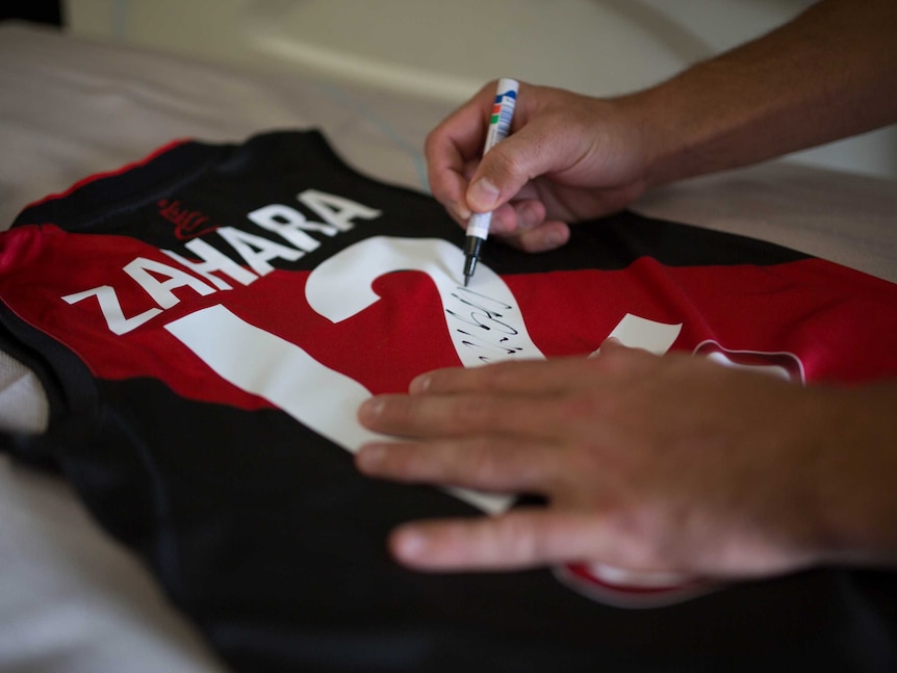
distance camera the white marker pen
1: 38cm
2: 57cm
2
